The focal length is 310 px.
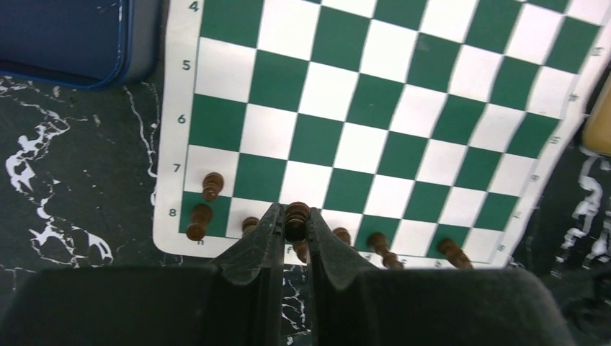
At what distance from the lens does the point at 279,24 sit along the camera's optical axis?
8.14 inches

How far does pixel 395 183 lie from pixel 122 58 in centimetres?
21.1

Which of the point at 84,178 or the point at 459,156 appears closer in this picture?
the point at 84,178

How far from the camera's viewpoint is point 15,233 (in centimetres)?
23.0

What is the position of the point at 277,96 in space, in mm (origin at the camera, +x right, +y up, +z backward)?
(-16, 57, -222)

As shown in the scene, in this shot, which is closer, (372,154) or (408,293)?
(408,293)

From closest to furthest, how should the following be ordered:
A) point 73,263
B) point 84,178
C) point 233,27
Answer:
point 233,27 → point 84,178 → point 73,263

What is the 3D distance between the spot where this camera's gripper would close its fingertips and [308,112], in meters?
0.10

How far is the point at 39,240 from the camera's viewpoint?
0.23m

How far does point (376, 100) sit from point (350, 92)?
0.02 metres

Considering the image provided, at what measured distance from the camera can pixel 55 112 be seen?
8.10 inches

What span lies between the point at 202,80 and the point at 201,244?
13.0 centimetres

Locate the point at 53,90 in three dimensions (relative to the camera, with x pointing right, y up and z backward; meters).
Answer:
(-0.161, 0.056, -0.201)

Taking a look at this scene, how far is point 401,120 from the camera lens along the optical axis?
243 millimetres

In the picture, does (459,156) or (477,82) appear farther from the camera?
(459,156)

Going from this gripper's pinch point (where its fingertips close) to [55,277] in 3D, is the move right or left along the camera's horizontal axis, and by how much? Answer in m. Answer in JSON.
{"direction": "left", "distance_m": 0.024}

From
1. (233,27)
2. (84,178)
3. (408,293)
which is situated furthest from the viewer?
(84,178)

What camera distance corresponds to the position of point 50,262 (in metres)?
0.24

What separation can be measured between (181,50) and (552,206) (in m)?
0.35

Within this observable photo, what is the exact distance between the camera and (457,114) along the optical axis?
24.8 centimetres

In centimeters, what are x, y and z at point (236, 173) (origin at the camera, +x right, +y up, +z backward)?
(-4.8, 0.2, -23.8)

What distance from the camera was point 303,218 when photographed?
125mm

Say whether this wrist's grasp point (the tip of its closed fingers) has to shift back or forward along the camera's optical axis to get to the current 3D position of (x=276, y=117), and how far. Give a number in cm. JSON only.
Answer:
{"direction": "forward", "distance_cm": 7.9}

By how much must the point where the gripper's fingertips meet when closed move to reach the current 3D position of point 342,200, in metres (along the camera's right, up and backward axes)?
(0.038, -0.002, -0.110)

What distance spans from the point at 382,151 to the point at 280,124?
0.279 feet

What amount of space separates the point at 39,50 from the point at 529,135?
0.37 m

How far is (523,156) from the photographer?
271mm
